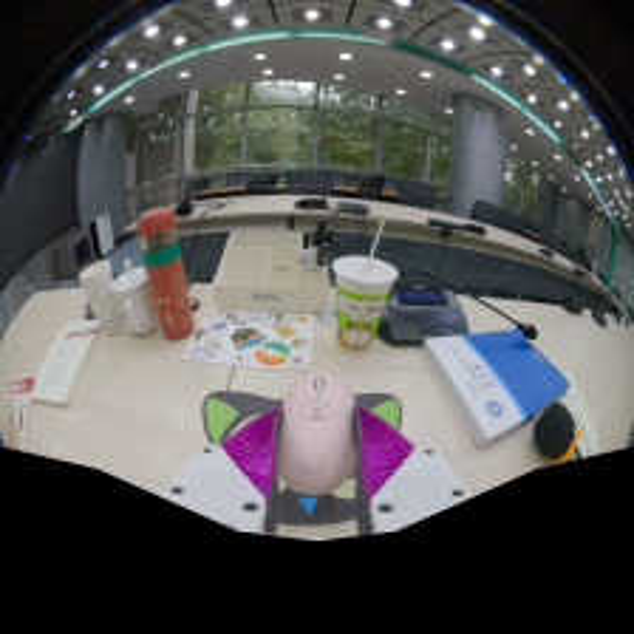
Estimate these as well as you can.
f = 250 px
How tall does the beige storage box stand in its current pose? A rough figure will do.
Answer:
11 cm
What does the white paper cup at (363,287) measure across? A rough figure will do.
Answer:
7 cm
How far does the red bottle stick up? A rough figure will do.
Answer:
21 cm
